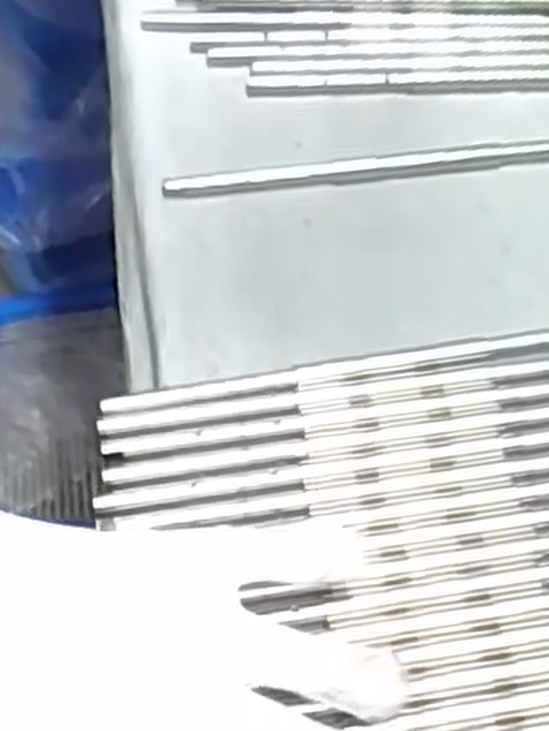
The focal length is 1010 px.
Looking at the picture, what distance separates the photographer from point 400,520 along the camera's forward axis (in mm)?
348

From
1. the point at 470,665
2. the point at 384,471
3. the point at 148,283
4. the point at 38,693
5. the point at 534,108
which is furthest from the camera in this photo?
the point at 534,108

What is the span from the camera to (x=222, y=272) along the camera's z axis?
16.10 inches

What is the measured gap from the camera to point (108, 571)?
0.298m

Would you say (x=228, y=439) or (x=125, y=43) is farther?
(x=125, y=43)

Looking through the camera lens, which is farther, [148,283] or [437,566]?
[148,283]

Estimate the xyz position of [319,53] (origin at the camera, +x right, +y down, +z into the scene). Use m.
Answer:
(0.021, -0.145, 0.474)

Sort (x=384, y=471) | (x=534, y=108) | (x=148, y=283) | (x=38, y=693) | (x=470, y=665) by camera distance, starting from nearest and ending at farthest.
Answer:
(x=38, y=693), (x=470, y=665), (x=384, y=471), (x=148, y=283), (x=534, y=108)

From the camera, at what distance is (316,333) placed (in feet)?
1.273

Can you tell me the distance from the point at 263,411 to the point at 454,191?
0.456 feet

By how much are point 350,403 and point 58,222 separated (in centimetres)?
81.8

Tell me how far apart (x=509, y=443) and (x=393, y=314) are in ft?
0.226

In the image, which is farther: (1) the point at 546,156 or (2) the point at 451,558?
(1) the point at 546,156

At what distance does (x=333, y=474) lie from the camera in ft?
1.175

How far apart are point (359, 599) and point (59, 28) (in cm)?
107.0

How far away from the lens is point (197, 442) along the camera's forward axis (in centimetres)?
36.4

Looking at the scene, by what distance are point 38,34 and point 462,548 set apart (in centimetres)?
108.3

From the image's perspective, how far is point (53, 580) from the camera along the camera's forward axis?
0.291 meters

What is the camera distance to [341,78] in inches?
18.45

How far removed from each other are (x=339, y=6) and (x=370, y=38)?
0.026 metres

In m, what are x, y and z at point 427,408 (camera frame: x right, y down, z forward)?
(0.057, 0.016, 0.373)

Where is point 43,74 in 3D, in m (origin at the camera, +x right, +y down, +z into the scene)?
(-0.289, -0.364, 1.275)

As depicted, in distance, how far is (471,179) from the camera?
43.9cm
